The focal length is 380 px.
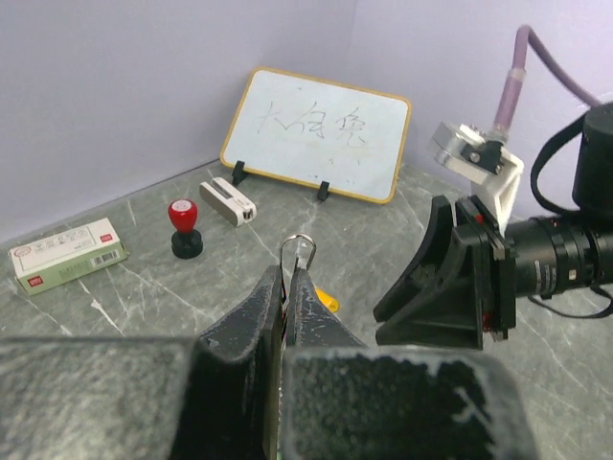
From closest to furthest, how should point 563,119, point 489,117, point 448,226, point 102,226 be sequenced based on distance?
point 448,226
point 102,226
point 563,119
point 489,117

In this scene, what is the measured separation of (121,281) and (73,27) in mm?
313

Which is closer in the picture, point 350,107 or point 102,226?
point 102,226

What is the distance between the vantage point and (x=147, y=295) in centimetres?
44.9

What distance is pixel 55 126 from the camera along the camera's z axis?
0.488 meters

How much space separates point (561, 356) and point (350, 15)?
709 mm

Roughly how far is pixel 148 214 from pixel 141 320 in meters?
0.196

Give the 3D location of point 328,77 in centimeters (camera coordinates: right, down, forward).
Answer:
(4.9, -34.2, 82.2)

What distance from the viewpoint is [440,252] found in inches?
12.04

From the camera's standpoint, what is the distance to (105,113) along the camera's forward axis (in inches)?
20.85

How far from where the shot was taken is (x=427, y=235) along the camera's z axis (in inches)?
12.04

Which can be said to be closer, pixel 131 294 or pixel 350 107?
pixel 131 294

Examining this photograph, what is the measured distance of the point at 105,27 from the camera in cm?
47.4

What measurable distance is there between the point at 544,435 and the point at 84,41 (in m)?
0.684

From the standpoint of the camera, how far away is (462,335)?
0.922 feet

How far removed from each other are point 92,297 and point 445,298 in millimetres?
392

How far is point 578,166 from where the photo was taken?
0.244 m

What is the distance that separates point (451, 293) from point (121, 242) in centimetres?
39.6

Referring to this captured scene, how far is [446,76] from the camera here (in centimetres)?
69.7

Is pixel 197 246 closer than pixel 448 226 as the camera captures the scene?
No

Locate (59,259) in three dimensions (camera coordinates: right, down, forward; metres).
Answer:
(-0.284, 0.031, 0.429)

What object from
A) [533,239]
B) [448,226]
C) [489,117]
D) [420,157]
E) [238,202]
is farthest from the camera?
[420,157]

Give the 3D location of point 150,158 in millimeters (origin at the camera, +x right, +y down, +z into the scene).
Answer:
(-258, -123, 623)
